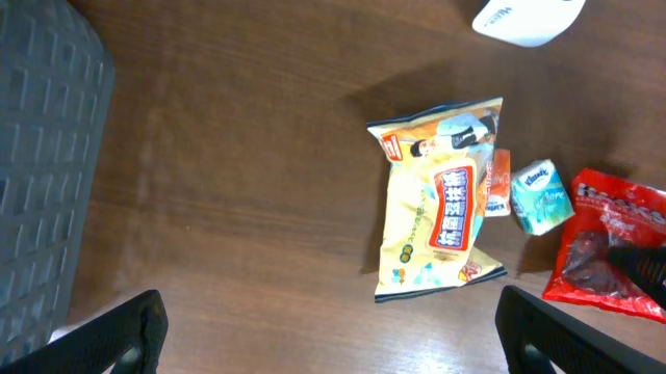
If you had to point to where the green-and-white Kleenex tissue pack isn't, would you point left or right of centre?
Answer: left
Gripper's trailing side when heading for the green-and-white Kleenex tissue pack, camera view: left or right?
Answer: left
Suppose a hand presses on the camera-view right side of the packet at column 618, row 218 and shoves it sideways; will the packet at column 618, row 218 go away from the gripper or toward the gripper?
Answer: toward the gripper
